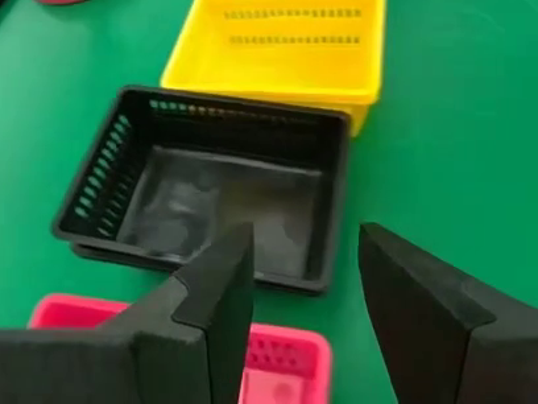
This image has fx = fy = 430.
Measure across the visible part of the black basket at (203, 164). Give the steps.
Real span ≈ 15.5 cm
Opposite edges: (82, 165), (340, 205)
Apparent span = √((340 − 82)² + (205 − 165)²) = 261 px
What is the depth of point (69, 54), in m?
0.45
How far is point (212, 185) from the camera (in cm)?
32.1
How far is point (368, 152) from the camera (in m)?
0.32
